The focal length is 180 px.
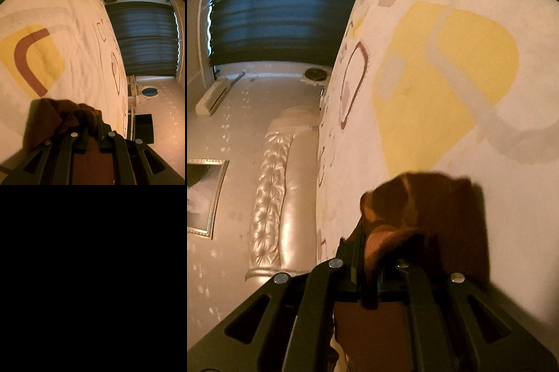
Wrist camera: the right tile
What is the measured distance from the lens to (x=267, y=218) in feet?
3.71

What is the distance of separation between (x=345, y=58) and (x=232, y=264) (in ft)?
5.64

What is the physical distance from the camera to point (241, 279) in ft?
3.39

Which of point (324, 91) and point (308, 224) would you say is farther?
point (324, 91)

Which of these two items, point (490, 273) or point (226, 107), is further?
point (226, 107)

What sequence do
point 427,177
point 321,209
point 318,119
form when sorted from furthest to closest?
1. point 318,119
2. point 321,209
3. point 427,177

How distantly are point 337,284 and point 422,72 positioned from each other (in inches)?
6.36

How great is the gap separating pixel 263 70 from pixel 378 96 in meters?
3.14

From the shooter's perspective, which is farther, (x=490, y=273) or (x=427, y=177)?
(x=427, y=177)

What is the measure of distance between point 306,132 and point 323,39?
5.443 feet

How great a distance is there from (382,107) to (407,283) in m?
0.19

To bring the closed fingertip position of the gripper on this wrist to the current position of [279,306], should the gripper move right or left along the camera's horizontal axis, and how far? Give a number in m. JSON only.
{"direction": "left", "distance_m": 0.033}

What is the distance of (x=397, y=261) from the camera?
0.283 feet

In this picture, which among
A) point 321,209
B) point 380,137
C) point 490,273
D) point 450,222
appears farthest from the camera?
point 321,209

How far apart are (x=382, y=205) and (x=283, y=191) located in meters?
1.26

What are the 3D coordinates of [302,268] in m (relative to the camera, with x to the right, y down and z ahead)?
(-0.455, 0.532, 0.986)

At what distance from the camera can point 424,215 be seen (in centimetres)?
11.1

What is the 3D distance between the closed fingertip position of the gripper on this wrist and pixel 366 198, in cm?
7.7

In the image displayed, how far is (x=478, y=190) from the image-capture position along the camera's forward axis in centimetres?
8.0

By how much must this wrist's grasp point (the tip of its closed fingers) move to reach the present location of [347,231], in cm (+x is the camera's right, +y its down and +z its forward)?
(-4.9, 5.5, 21.6)

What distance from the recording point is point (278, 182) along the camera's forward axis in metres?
1.26

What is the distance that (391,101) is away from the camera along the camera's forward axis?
180 mm

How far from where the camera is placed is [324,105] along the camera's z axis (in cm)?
139.9

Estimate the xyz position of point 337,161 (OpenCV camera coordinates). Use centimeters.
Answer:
(-10.4, -7.3, 51.0)

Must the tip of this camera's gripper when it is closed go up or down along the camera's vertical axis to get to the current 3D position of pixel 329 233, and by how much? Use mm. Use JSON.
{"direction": "down", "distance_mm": 143}

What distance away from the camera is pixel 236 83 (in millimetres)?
1880

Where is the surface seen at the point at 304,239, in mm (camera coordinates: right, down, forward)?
(-459, 360, 1078)
